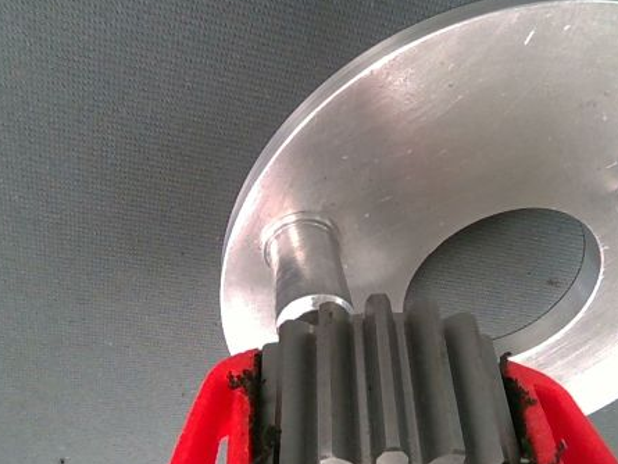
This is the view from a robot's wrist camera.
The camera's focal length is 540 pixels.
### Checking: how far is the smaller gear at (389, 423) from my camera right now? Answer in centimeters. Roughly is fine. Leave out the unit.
7

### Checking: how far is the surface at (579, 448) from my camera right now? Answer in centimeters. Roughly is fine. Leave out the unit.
7

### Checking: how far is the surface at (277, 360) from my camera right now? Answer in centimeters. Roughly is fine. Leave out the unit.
9

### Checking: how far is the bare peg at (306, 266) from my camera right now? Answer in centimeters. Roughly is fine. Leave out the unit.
11

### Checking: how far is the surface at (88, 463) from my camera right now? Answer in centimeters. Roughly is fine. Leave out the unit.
16

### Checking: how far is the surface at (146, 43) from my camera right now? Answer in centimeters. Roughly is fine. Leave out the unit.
10

